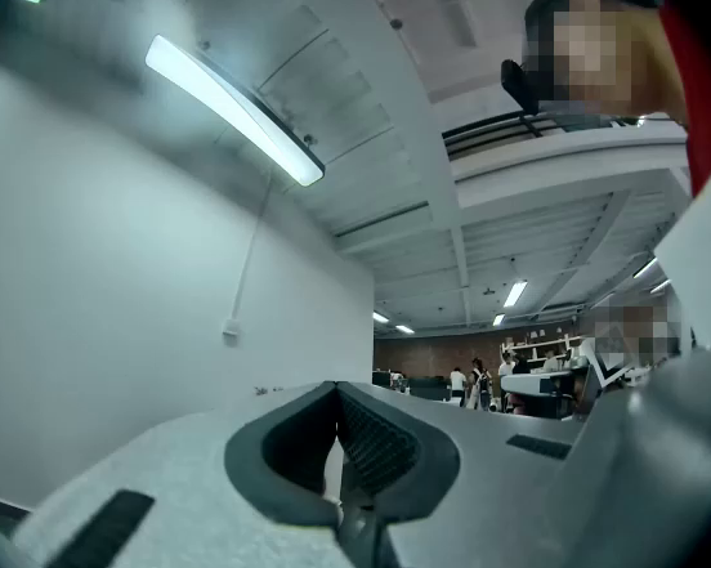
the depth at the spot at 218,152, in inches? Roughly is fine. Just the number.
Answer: 43
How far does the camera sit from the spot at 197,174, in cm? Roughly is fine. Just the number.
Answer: 95
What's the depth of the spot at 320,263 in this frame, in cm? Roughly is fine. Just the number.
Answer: 198
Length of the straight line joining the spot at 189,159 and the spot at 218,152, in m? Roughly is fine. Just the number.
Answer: 0.26
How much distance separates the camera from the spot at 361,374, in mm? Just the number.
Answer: 2314
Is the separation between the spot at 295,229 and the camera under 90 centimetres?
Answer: no
